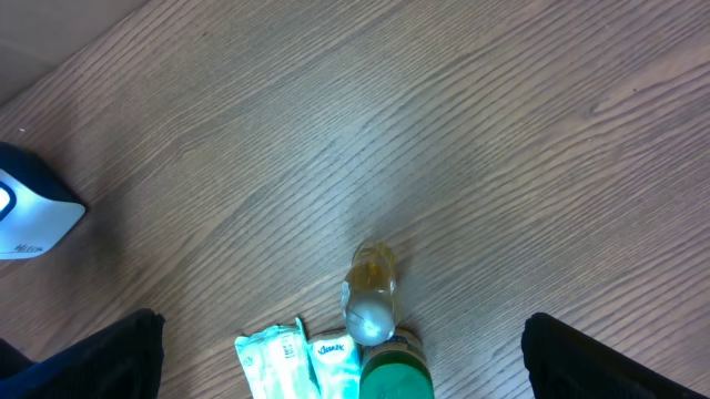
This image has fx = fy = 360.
tcp to the bottle at x=371, y=305 along the approach axis, how far
No need to be exact.
109 mm

How far to the side of the end effector does the bottle at x=371, y=305 lie? No need to be exact.
Right: 12 mm

